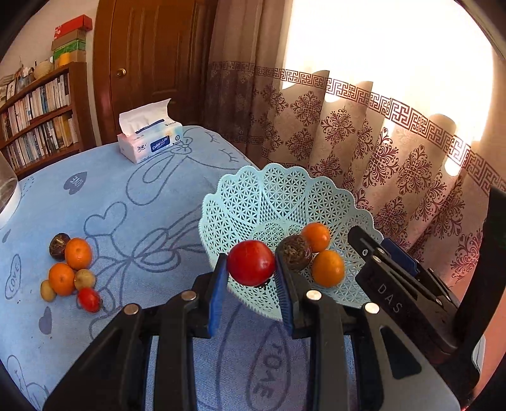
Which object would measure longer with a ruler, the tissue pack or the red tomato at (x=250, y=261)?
The tissue pack

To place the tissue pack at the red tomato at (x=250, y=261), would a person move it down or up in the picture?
Down

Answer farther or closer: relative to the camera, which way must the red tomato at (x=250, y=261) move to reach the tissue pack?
Farther

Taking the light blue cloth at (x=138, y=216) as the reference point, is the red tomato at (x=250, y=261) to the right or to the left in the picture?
Right

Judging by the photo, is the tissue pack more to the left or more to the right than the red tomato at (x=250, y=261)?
Left

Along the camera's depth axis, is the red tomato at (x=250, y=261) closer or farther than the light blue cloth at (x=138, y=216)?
Closer

